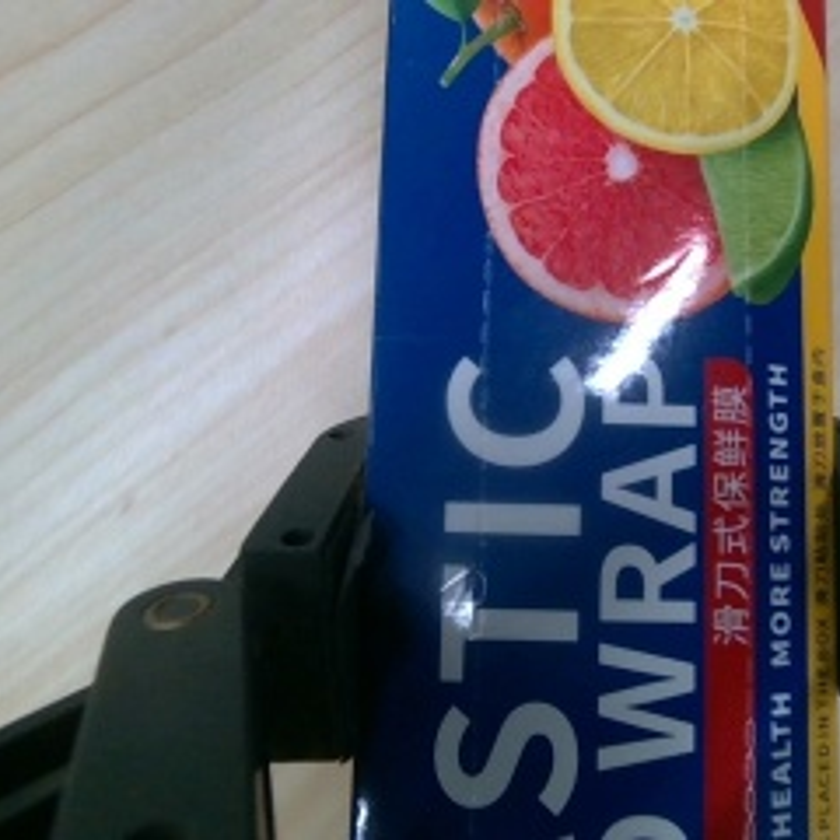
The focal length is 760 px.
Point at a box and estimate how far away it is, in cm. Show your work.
Pixel: (600, 586)
Endpoints: (372, 420), (831, 420)
Size in the image = 831 - 372 = 459 px
True size ≈ 5.1 cm
Depth = focal length * true size / size in the image = 760 * 5.1 / 459 = 8.4 cm
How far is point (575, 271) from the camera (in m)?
0.085
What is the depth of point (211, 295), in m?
0.157
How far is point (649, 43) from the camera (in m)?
0.087
